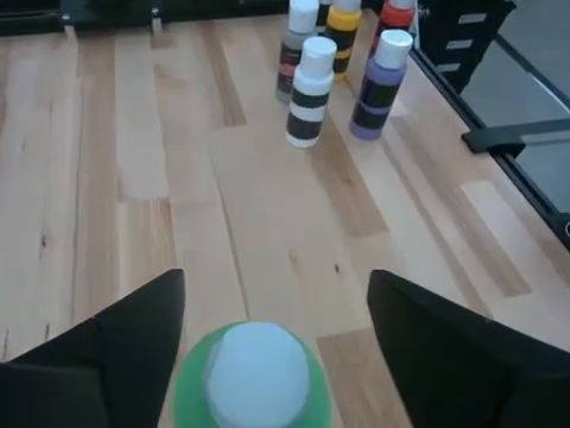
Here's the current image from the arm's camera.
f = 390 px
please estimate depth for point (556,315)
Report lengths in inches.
Point (556,315) has a depth from the camera of 12.0in.
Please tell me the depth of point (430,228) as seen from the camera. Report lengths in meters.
Point (430,228) sits 0.341m from the camera.
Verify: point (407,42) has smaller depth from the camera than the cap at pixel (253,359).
No
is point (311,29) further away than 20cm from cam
Yes
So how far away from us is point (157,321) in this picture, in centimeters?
Seen from the camera, point (157,321) lies at a depth of 7.7cm.
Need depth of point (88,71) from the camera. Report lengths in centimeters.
Point (88,71) is at a depth of 42.8cm.
